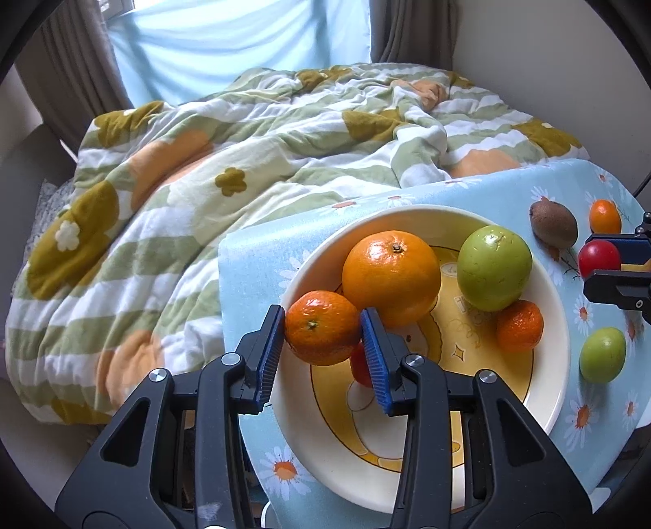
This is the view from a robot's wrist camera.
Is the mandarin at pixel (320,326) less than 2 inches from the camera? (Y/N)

N.

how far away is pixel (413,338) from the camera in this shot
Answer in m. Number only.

0.146

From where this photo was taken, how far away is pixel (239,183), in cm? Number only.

48.3

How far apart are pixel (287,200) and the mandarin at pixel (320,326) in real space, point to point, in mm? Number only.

395

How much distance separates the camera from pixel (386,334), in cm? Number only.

9.4

